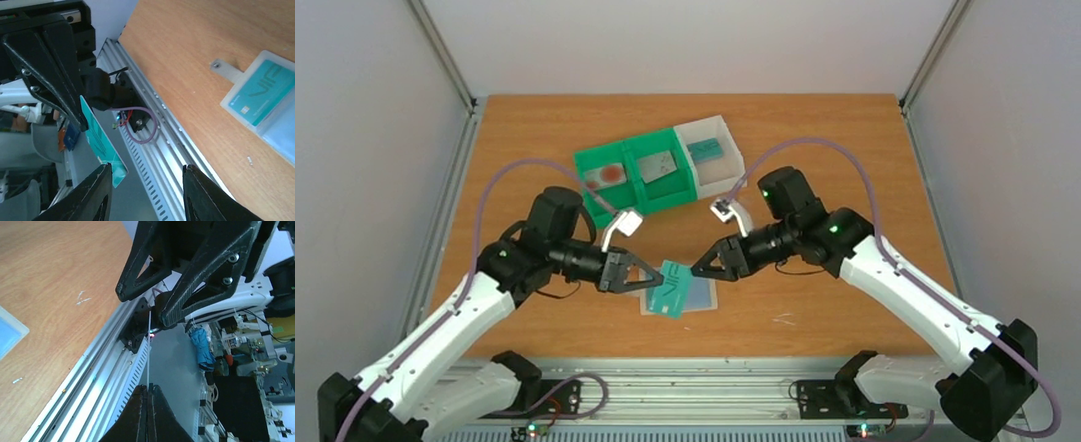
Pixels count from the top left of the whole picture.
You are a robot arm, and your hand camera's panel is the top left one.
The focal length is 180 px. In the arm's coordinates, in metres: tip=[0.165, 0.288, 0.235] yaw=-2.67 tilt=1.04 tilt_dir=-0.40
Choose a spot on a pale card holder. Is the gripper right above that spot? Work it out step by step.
Pale card holder: pixel (276, 120)
Where the gripper would land: (273, 165)
Error right in the picture ≈ 0.015 m
Error up in the picture ≈ 0.058 m
Picture right, in the arm's axes = (cos(yaw), sin(yaw)) = (cos(-2.67), sin(-2.67)) = (-0.891, -0.454)
Picture up, in the arm's axes = (-sin(yaw), cos(yaw)) = (0.454, -0.891)
Move = error right * picture right + error up * picture up = 0.015 * (-0.891, -0.454) + 0.058 * (0.454, -0.891) = (0.013, -0.058) m
New position = tip + move = (0.165, 0.288) + (0.013, -0.058) = (0.178, 0.230) m
Distance to move = sqrt(0.013^2 + (-0.058)^2) = 0.059 m
Lined up (within 0.02 m)? 0.059 >= 0.02, so no
